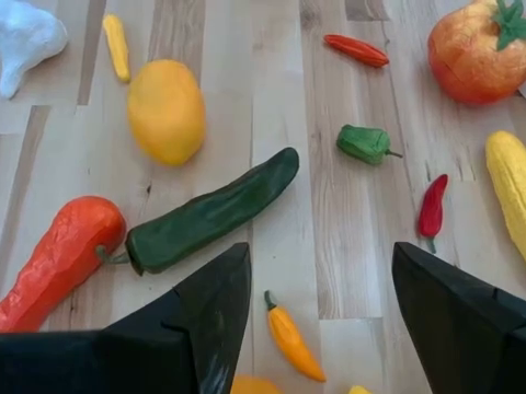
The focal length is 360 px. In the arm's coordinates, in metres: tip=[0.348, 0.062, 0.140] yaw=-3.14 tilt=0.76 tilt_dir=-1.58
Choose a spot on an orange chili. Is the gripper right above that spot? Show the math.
Orange chili: pixel (293, 338)
Spot straight below the gripper: (301, 309)
Gap right in the image: about -0.006 m
Gap up in the image: about -0.019 m
Image right, in the arm's axes = (cos(yaw), sin(yaw)) = (cos(-3.14), sin(-3.14)) = (-1.000, -0.002)
Image up, in the arm's axes = (-sin(yaw), cos(yaw)) = (0.002, -1.000)
Move = gap right * image right + gap up * image up = -0.006 * (-1.000, -0.002) + (-0.019) * (0.002, -1.000) = (0.006, 0.019) m
Target = tip + move = (0.348, 0.062) + (0.006, 0.019) = (0.354, 0.081) m
Length of the move = sqrt(0.006^2 + 0.019^2) = 0.01992 m
Lined up (within 0.02 m)? 0.01992 < 0.02, so yes
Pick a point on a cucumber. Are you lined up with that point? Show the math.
Cucumber: pixel (210, 211)
Spot straight below the gripper: (301, 309)
Gap right in the image: about -0.060 m
Gap up in the image: about 0.056 m
Image right, in the arm's axes = (cos(yaw), sin(yaw)) = (cos(-3.14), sin(-3.14)) = (-1.000, -0.002)
Image up, in the arm's axes = (-sin(yaw), cos(yaw)) = (0.002, -1.000)
Move = gap right * image right + gap up * image up = -0.060 * (-1.000, -0.002) + 0.056 * (0.002, -1.000) = (0.060, -0.056) m
Target = tip + move = (0.348, 0.062) + (0.060, -0.056) = (0.408, 0.006) m
Length of the move = sqrt(0.060^2 + (-0.056)^2) = 0.082 m
Lined up (within 0.02 m)? 0.082 >= 0.02, so no
